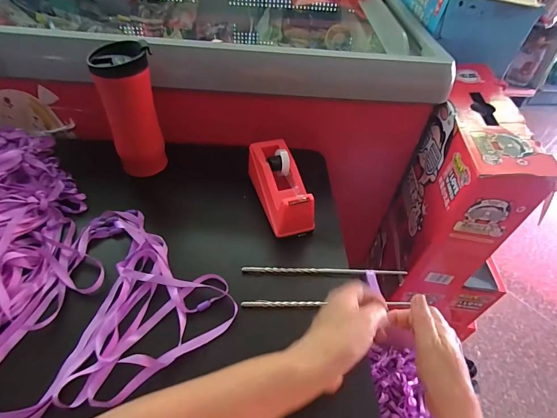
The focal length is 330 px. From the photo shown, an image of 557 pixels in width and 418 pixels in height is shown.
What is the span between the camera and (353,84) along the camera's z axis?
761 mm

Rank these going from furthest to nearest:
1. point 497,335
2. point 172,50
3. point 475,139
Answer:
1. point 497,335
2. point 172,50
3. point 475,139

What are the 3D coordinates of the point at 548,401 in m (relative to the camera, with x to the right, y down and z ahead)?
(0.912, 0.649, 1.115)

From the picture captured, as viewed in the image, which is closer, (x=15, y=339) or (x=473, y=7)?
(x=15, y=339)

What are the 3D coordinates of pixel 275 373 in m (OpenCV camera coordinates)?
(-0.002, 0.133, 0.267)

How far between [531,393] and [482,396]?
0.608ft

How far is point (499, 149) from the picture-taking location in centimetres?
47.7

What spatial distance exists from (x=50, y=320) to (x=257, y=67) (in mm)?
579

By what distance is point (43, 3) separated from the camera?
3.831ft

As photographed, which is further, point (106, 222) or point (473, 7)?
point (473, 7)

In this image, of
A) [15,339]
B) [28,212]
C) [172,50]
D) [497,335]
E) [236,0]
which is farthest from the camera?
[236,0]

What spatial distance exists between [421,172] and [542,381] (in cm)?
107.1

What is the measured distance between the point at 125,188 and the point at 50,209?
0.21 m

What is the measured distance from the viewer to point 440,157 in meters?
0.57

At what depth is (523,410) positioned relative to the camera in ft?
3.59

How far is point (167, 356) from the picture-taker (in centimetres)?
35.3

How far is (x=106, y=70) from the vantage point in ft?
1.43

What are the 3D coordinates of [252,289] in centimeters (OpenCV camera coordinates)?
(-3.9, 12.0, 49.3)

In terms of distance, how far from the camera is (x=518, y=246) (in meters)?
1.63

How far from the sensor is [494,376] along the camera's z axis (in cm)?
115.5

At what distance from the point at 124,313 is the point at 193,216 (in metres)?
0.42

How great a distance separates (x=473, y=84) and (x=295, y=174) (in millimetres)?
406

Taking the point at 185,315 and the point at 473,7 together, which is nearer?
the point at 185,315
